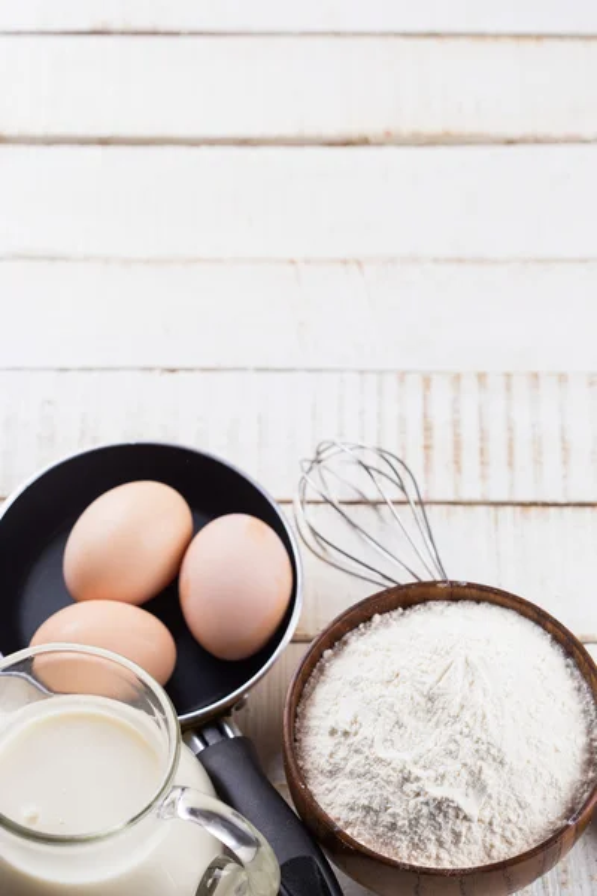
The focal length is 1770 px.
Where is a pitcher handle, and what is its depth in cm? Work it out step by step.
Pixel: (232, 837)
Edge pixels: (173, 787), (278, 889)
Size in the image = √((278 - 173)² + (889 - 787)²) = 146 px
Actual size ≈ 4.7 cm
Distance = focal length × actual size / size in the image = 1770 × 4.7 / 146 = 57.0 cm
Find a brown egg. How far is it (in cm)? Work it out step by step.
Pixel: (235, 586)
Edge pixels: (229, 659), (242, 514)
Size in the image = √((242 - 229)² + (659 - 514)²) = 146 px
Actual size ≈ 5.8 cm
Distance = focal length × actual size / size in the image = 1770 × 5.8 / 146 = 70.3 cm
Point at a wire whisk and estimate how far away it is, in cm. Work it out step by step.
Pixel: (384, 508)
Edge pixels: (312, 457), (427, 580)
Size in the image = √((427 - 312)² + (580 - 457)²) = 168 px
Actual size ≈ 7.5 cm
Distance = focal length × actual size / size in the image = 1770 × 7.5 / 168 = 79.0 cm
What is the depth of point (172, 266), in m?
0.861
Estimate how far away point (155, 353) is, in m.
0.834
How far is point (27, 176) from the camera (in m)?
0.890
